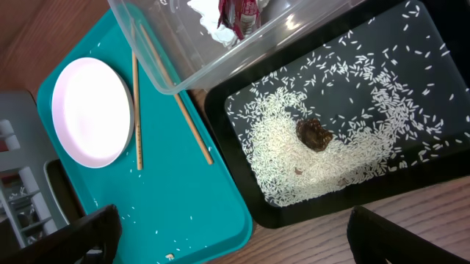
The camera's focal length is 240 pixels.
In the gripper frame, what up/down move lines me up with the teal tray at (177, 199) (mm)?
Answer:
down 183 millimetres
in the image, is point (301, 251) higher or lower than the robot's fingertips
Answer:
lower
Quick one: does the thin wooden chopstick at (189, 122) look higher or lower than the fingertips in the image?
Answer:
higher
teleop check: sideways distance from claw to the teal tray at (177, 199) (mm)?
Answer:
left 90 millimetres
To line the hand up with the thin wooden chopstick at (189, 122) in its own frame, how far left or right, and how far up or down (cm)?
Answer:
left 6.5 centimetres; down 6.2 centimetres
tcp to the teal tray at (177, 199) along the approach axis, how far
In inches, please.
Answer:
8.9 inches
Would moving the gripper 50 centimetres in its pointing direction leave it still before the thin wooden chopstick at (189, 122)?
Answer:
no
